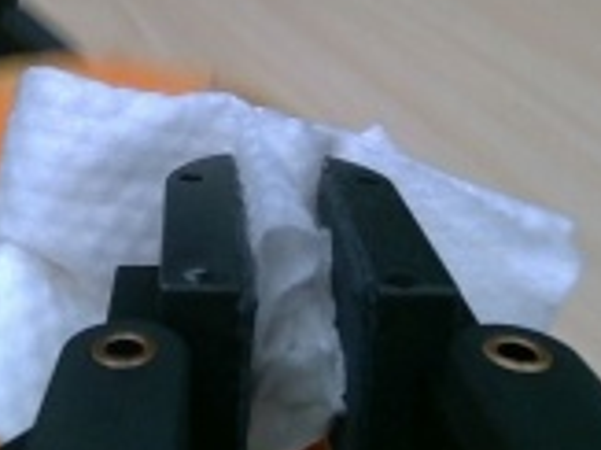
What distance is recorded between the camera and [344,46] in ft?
1.14

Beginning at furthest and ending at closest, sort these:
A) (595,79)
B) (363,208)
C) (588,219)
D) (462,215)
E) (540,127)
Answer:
(595,79) → (540,127) → (588,219) → (462,215) → (363,208)

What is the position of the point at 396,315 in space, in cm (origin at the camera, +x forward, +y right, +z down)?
(7.5, 0.8, 0.8)

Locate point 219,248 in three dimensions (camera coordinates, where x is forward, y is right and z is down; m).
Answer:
(0.079, -0.008, 0.002)

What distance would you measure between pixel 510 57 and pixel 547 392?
310 mm

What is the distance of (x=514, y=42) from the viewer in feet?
1.19

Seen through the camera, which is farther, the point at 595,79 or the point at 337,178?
the point at 595,79

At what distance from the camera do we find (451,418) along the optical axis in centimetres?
6.9

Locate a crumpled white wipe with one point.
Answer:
(112,201)

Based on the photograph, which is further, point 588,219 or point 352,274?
point 588,219

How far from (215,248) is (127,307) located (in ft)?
0.03

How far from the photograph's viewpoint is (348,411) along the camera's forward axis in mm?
83

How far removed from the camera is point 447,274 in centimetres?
7.8

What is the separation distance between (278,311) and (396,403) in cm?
1.7

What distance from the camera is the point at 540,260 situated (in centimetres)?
11.2

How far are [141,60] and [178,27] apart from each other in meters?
0.03

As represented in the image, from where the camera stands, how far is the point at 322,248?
0.09 meters

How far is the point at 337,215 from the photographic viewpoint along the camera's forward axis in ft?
0.30
